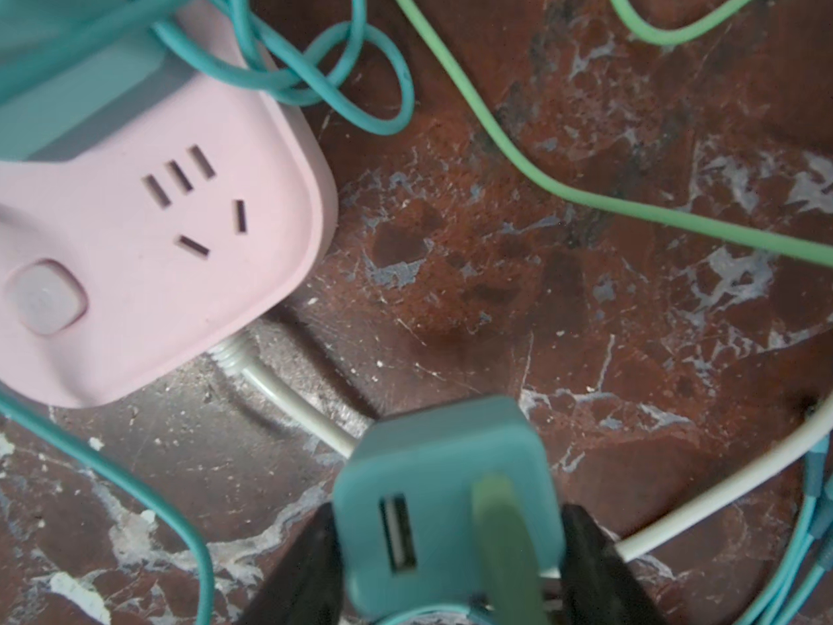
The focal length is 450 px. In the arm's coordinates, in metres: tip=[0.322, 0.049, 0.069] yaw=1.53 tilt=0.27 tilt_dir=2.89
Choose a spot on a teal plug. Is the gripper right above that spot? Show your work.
Teal plug: at (419, 499)
Where the gripper would land: (440, 524)
Gap right in the image ≈ -0.004 m
Gap up in the image ≈ 0.014 m
Image right, in the arm's axes = (cos(yaw), sin(yaw)) = (cos(1.53), sin(1.53)) = (0.041, 0.999)
Image up, in the arm's axes = (-sin(yaw), cos(yaw)) = (-0.999, 0.041)
Move = gap right × image right + gap up × image up = -0.004 × (0.041, 0.999) + 0.014 × (-0.999, 0.041) = (-0.014, -0.003) m
New position = tip + move = (0.322, 0.049) + (-0.014, -0.003) = (0.308, 0.046) m
Distance to move = √((-0.014)² + (-0.003)²) = 0.014 m
Lined up (within 0.02 m)? 0.014 < 0.02, so yes
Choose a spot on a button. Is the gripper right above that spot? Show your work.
Button: at (45, 291)
Where the gripper would land: (440, 524)
Gap right in the image ≈ -0.093 m
Gap up in the image ≈ 0.042 m
Image right, in the arm's axes = (cos(yaw), sin(yaw)) = (cos(1.53), sin(1.53)) = (0.041, 0.999)
Image up, in the arm's axes = (-sin(yaw), cos(yaw)) = (-0.999, 0.041)
Move = gap right × image right + gap up × image up = -0.093 × (0.041, 0.999) + 0.042 × (-0.999, 0.041) = (-0.046, -0.091) m
New position = tip + move = (0.322, 0.049) + (-0.046, -0.091) = (0.276, -0.042) m
Distance to move = √((-0.046)² + (-0.091)²) = 0.102 m
Lined up (within 0.02 m)? 0.102 ≥ 0.02, so no
